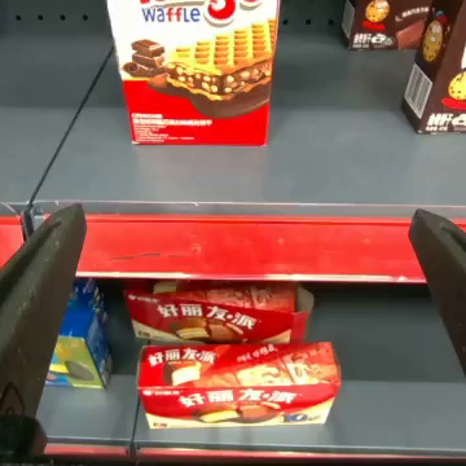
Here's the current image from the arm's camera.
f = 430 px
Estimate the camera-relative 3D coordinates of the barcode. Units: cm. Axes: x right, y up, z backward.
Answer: (14.1, 10.5, -30.1)
